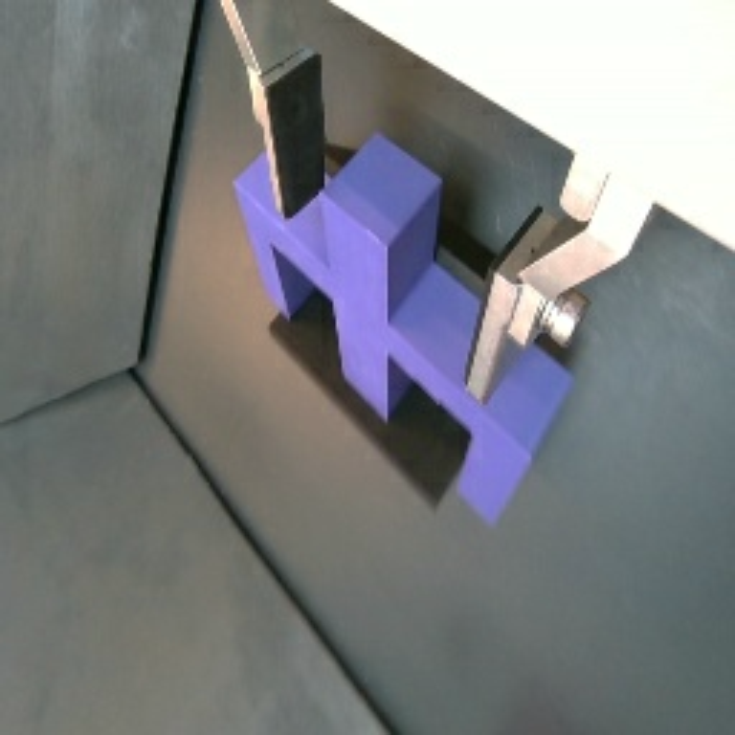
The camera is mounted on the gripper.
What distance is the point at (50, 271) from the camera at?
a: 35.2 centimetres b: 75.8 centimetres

a

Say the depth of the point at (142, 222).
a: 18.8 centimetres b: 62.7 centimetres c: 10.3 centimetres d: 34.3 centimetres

d

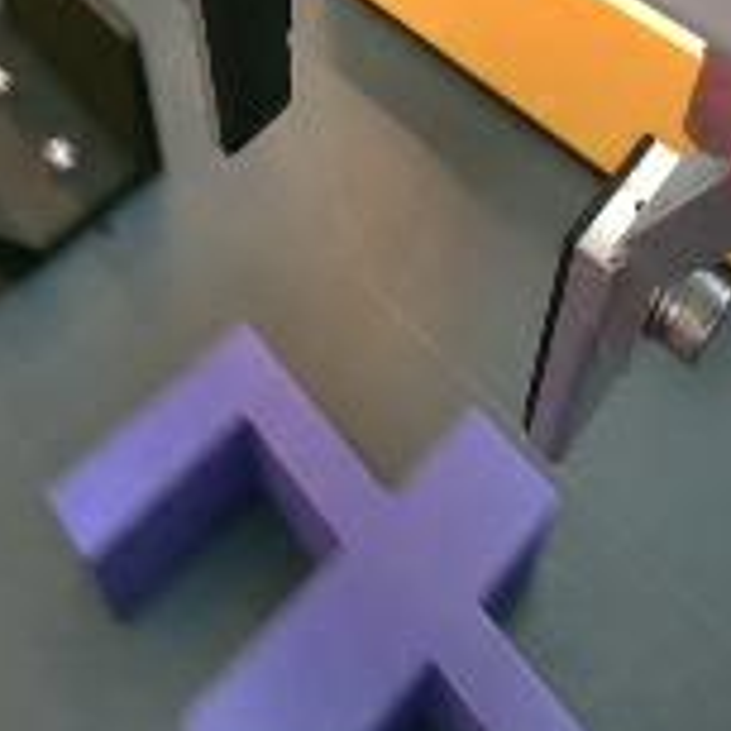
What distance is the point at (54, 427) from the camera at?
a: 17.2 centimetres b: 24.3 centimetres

b

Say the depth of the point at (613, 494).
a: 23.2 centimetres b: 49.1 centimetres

a

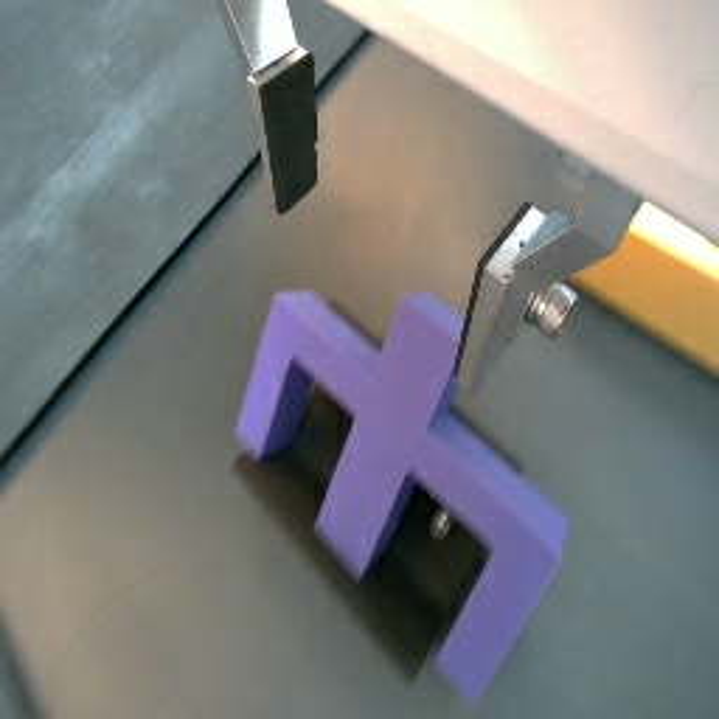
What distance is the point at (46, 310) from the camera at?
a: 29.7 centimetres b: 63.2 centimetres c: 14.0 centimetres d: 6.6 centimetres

a

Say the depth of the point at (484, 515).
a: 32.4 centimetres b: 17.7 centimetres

b

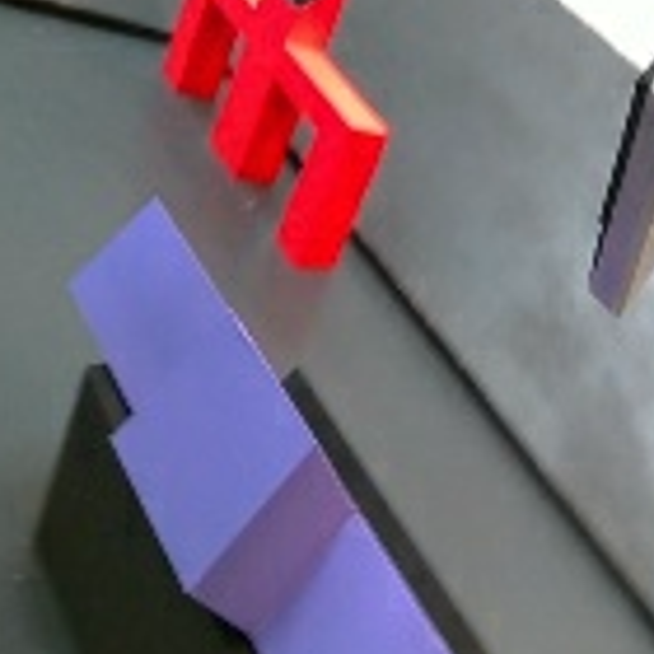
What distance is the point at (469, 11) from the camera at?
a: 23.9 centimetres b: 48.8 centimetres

b

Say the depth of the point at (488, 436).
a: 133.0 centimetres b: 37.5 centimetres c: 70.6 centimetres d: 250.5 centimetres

b

